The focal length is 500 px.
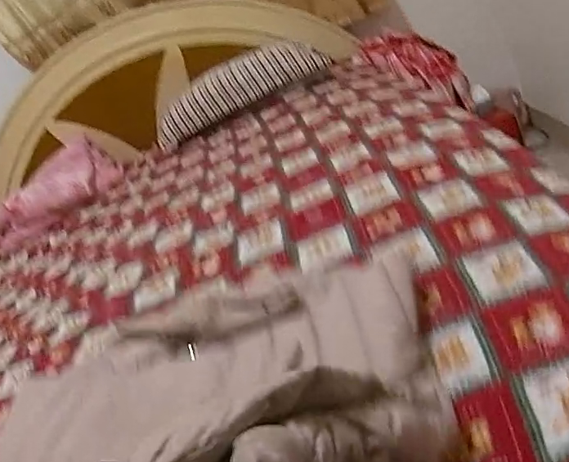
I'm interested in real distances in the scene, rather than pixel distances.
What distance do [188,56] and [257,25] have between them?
0.285 metres

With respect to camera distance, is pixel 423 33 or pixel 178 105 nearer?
pixel 178 105

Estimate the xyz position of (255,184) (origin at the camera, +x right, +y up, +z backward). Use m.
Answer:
(-0.055, 0.092, -0.990)

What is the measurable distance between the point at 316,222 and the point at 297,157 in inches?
12.81

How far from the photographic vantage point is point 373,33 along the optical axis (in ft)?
6.000

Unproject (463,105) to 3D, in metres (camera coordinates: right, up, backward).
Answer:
(0.609, 0.433, -1.548)

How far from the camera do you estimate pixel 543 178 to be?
63.6 cm

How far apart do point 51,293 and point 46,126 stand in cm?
109.4

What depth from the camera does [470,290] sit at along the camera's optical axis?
0.466 meters

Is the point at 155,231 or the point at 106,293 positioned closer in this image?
the point at 106,293

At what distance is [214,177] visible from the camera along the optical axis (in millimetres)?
1164

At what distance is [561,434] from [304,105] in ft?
3.938

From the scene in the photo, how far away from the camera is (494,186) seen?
639 mm

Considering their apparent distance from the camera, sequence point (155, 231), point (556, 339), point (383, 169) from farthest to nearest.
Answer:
point (155, 231), point (383, 169), point (556, 339)

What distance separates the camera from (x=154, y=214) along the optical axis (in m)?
1.107

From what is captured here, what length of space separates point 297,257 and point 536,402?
387mm

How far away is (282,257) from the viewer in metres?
0.681

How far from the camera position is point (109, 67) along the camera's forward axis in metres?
1.763

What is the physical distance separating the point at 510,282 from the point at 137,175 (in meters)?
1.335

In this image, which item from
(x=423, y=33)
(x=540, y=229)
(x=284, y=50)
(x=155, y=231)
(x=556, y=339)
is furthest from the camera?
(x=423, y=33)

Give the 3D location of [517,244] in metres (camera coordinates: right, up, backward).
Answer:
(0.257, 0.000, -0.503)

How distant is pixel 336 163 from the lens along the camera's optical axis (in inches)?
35.68

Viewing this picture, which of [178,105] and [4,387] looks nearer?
[4,387]
